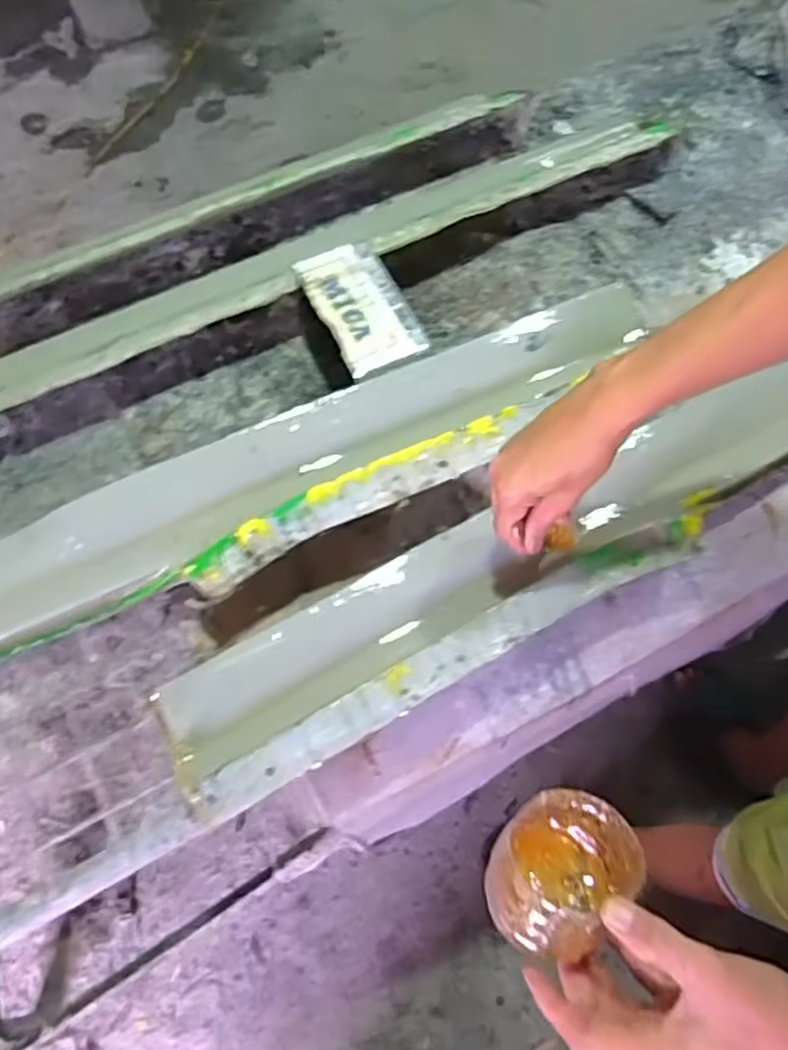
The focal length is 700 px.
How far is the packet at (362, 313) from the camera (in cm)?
64.7
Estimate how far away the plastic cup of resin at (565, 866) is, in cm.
41.8
